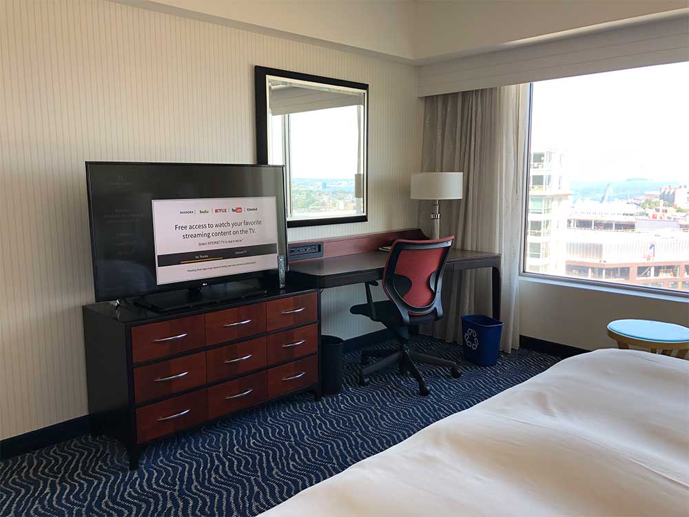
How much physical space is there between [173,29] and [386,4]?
1.69 meters

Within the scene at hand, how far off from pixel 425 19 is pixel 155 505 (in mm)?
3648

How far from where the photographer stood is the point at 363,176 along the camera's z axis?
162 inches

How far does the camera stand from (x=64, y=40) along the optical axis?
2.60 meters

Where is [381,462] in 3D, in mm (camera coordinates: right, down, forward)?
(89, 493, 1313)

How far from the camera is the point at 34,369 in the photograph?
2.66 m

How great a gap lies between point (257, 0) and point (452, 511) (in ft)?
9.76

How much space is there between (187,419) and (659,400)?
79.7 inches

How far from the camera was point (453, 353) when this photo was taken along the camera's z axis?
4188 millimetres

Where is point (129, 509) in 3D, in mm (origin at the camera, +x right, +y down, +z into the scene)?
(-877, 1020, 2215)

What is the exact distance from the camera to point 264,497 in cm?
229

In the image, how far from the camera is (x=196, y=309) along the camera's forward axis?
268 cm

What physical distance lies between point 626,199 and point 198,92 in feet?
9.47

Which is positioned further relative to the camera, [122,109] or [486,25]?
[486,25]

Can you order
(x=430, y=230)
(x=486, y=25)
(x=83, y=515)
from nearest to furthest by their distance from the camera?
(x=83, y=515)
(x=486, y=25)
(x=430, y=230)

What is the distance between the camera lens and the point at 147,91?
290 cm

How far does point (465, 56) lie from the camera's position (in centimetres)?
407

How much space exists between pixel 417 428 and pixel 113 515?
1512 mm

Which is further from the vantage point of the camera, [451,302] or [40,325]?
[451,302]

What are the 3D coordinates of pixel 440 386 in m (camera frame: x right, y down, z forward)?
(0.62, 0.83, 3.52)

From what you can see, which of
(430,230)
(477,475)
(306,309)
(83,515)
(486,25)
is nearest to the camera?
(477,475)

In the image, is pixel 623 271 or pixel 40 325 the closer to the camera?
pixel 40 325

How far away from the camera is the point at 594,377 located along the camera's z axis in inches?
72.7
